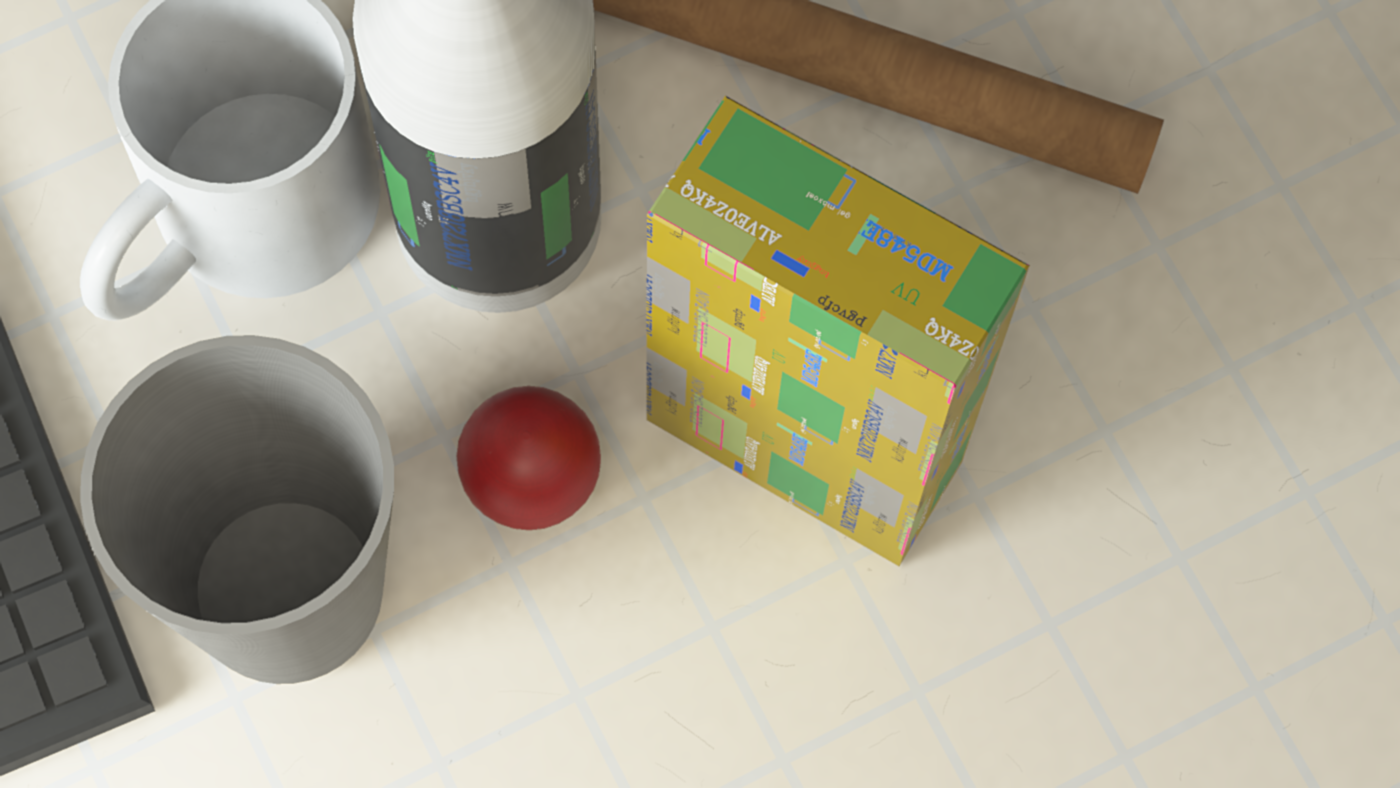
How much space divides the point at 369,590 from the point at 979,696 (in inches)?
7.60

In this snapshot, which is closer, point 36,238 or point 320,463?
point 320,463

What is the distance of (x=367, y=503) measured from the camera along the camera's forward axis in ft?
2.809

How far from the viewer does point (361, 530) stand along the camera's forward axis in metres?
0.887

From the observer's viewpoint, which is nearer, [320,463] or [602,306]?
[320,463]

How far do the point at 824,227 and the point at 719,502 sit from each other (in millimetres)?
175

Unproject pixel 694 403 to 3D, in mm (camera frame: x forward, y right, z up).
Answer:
(873, -2, -3)

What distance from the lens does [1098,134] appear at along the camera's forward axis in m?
0.924

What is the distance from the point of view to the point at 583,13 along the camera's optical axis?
0.796 m

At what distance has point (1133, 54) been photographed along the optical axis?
3.150ft

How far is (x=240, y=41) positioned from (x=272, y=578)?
166mm

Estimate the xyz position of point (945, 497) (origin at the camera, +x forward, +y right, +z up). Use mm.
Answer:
(911, 76, -32)

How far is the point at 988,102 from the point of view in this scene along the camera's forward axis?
36.51 inches

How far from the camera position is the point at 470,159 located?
811 mm

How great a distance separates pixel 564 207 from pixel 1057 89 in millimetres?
170

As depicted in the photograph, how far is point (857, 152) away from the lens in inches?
37.30

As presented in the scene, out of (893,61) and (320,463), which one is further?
(893,61)
